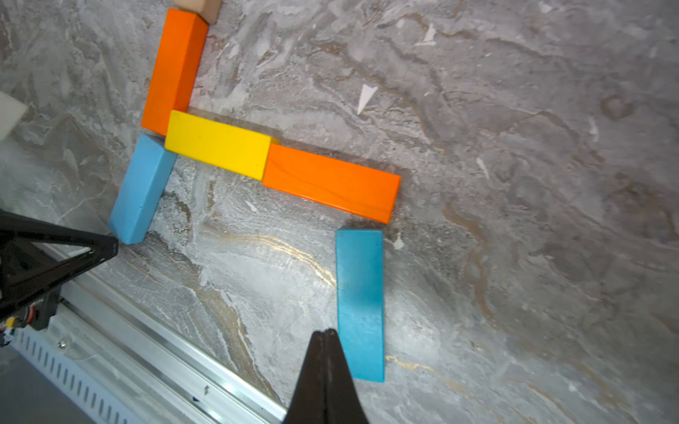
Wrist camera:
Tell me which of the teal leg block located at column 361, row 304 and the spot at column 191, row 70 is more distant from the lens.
spot at column 191, row 70

